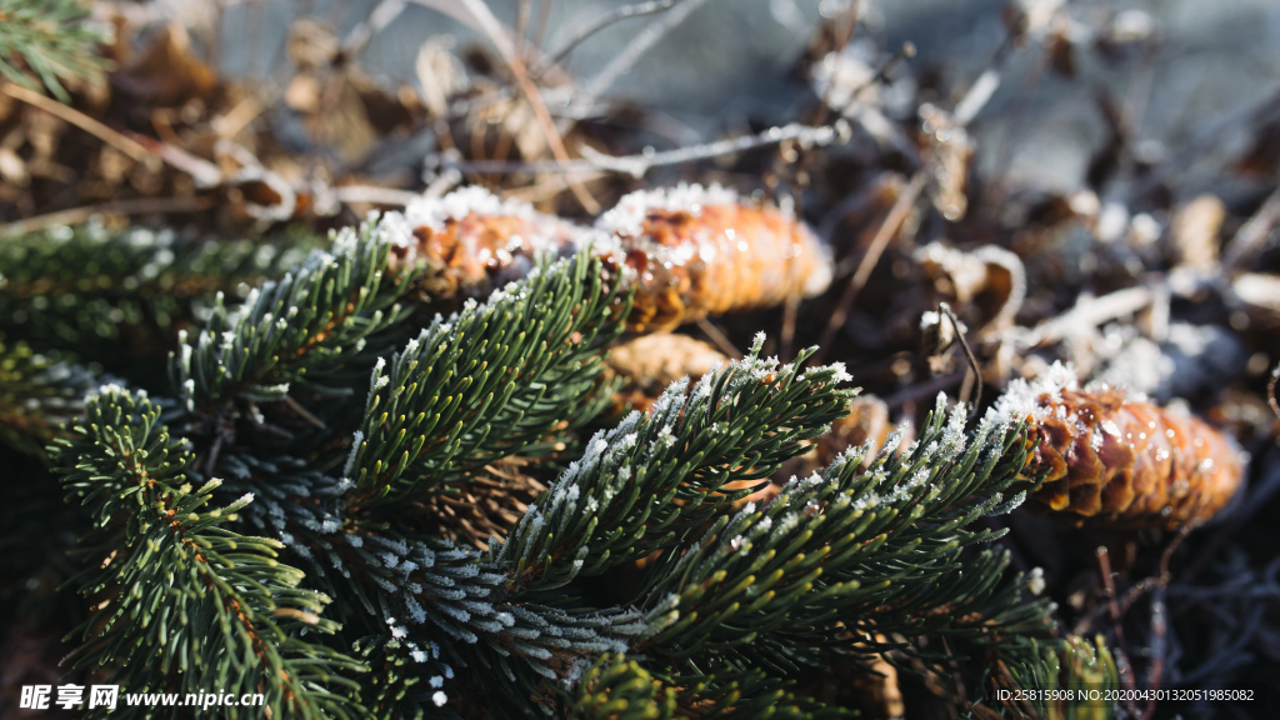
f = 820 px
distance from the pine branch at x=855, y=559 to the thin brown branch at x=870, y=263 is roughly 19.4cm
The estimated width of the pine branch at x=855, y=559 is 5.1cm.
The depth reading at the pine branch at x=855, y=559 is 21.6cm.
